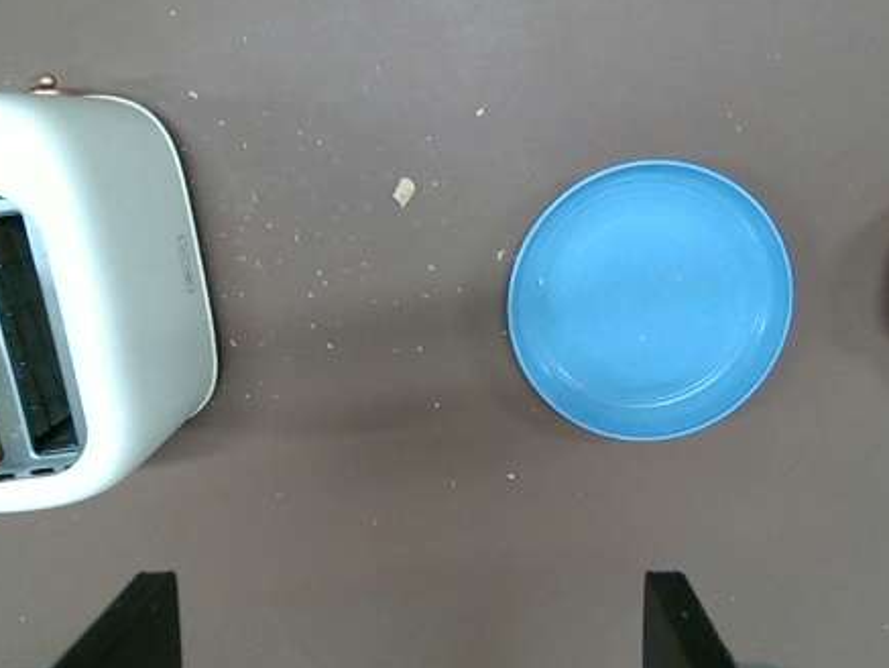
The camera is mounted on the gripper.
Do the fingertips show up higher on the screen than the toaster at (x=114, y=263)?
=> no
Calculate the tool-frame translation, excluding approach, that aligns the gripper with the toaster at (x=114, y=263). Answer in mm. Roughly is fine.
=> 177 mm to the left and 54 mm up
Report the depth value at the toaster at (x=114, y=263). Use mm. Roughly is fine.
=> 420 mm
